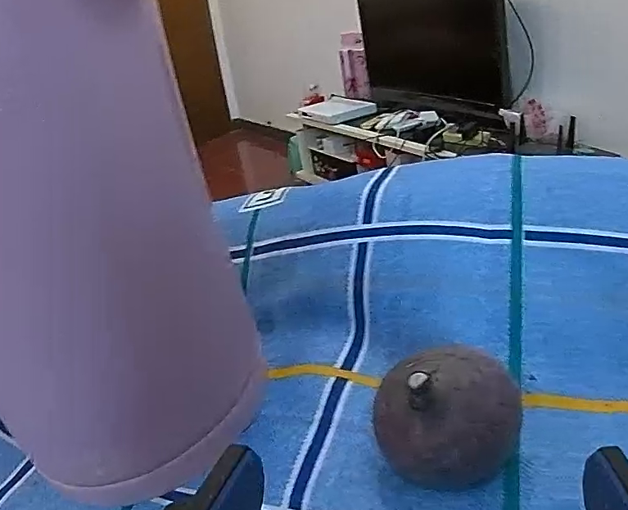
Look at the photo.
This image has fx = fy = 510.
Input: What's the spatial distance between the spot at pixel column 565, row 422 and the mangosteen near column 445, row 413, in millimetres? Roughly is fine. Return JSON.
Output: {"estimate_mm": 66}
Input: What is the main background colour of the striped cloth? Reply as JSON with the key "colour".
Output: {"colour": "blue"}
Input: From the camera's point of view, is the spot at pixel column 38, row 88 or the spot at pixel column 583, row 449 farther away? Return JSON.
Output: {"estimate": "spot at pixel column 583, row 449"}
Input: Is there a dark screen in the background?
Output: Yes, there is a dark screen in the background.
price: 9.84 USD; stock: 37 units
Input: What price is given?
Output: 9.84 USD
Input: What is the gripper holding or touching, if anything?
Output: The gripper's jaws are open and do not appear to be holding anything.
